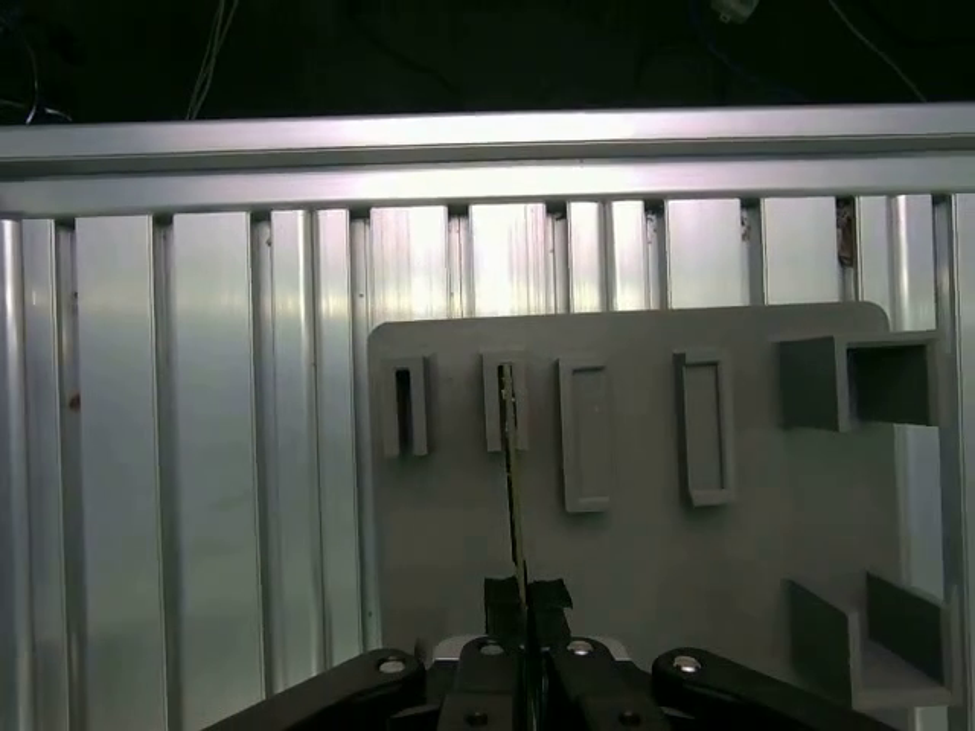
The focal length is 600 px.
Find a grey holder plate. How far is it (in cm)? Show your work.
Position in the image: (640, 562)
Edge pixels: (376, 525), (896, 504)
Apparent span = sqrt((896 - 376)**2 + (525 - 504)**2) = 520 px
Physical span ~ 20.7 cm
Depth = focal length * physical span / apparent span = 600 * 20.7 / 520 = 23.9 cm
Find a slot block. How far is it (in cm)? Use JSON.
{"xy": [494, 375], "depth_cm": 22.7}
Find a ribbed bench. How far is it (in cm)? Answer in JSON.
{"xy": [198, 456], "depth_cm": 24.4}
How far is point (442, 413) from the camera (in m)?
0.235
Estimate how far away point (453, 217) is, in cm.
25.0
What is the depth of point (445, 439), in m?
0.236
